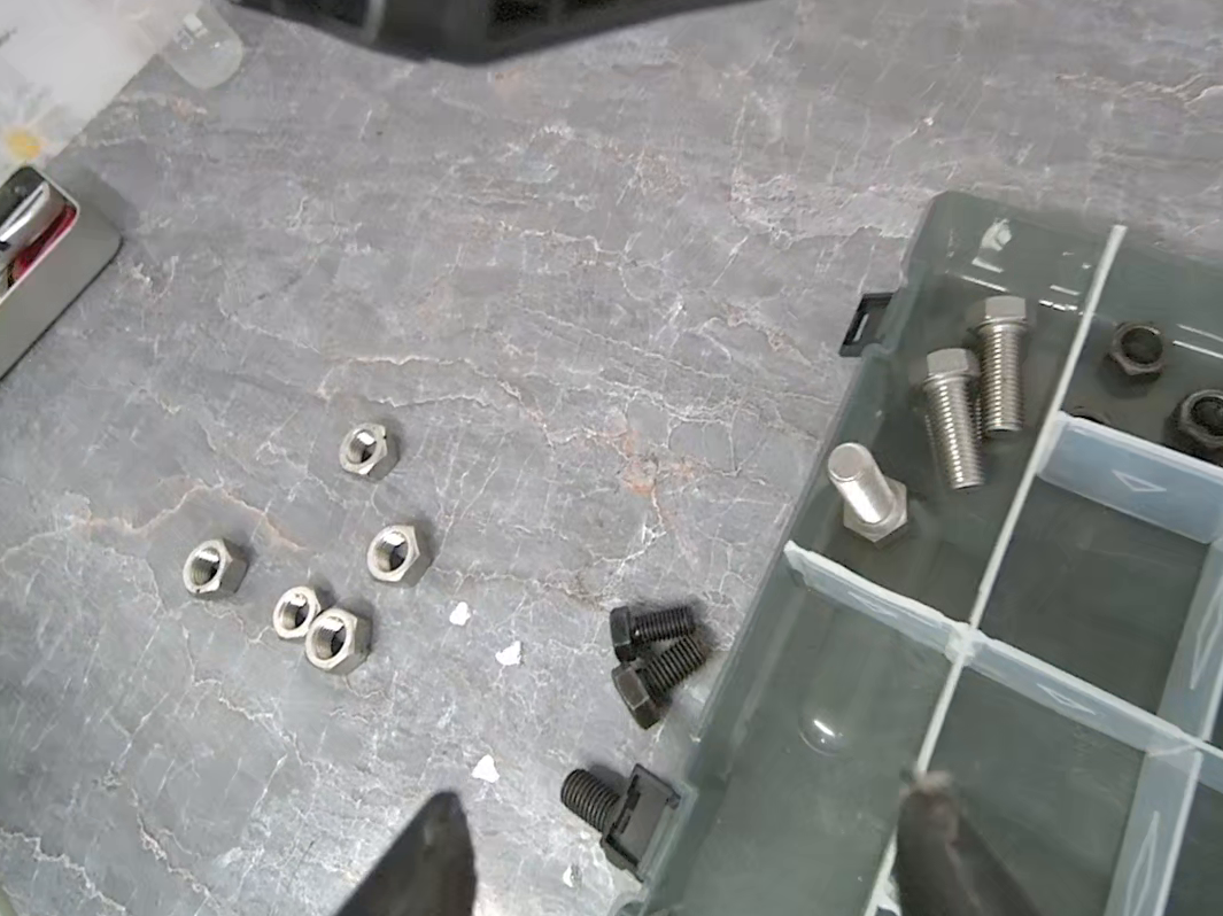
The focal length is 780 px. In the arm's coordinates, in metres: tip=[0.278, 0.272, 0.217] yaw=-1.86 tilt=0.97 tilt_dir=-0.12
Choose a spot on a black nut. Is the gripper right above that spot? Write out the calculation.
Black nut: pixel (1137, 342)
Going straight down, the gripper lands at: (814, 841)
Offset right in the image ≈ 0.137 m
Offset up in the image ≈ 0.161 m
Image right, in the arm's axes = (cos(yaw), sin(yaw)) = (cos(-1.86), sin(-1.86)) = (-0.285, -0.958)
Image up, in the arm's axes = (-sin(yaw), cos(yaw)) = (0.958, -0.285)
Move = offset right × image right + offset up × image up = 0.137 × (-0.285, -0.958) + 0.161 × (0.958, -0.285) = (0.115, -0.177) m
New position = tip + move = (0.278, 0.272) + (0.115, -0.177) = (0.393, 0.095) m
Length of the move = √(0.115² + (-0.177)²) = 0.211 m
Lined up (within 0.02 m)? 0.211 ≥ 0.02, so no
